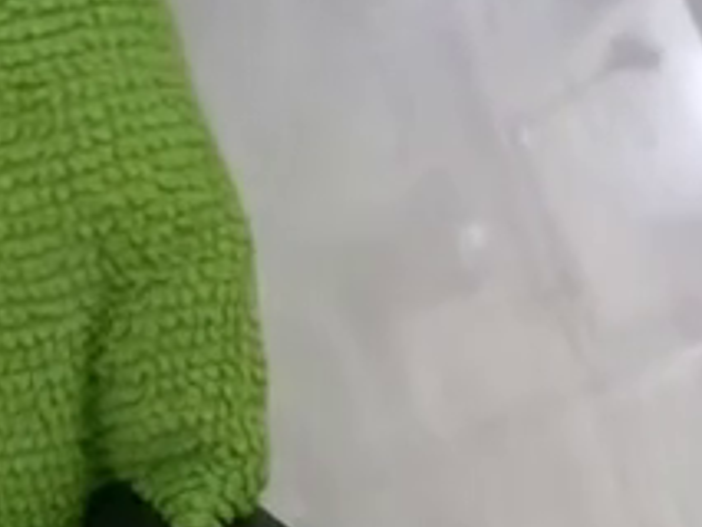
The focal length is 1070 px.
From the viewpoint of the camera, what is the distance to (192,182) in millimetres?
110

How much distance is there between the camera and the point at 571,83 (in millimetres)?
177

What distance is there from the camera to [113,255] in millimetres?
105

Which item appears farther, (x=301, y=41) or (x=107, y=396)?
(x=301, y=41)

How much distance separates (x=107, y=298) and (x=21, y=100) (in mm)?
22

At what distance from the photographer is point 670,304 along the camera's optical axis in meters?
0.17

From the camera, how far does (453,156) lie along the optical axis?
0.519ft

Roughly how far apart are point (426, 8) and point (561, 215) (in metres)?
0.04

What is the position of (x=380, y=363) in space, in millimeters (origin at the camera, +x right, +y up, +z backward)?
(3, -13, -139)

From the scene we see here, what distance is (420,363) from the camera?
0.466ft

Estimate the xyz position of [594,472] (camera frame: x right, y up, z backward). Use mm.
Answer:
(31, -28, -152)

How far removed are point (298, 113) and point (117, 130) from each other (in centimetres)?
4.1

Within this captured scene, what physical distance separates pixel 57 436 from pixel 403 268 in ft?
0.19

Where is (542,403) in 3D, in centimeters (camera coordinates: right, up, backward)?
(2.4, -1.9, -15.1)

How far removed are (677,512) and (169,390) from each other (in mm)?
85

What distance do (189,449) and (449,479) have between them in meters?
0.05

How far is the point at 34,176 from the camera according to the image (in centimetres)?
10.5

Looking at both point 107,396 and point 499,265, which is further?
point 499,265

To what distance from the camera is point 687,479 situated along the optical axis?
161 millimetres

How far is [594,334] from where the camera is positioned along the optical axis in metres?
0.16

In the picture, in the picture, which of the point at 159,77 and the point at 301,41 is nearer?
the point at 159,77
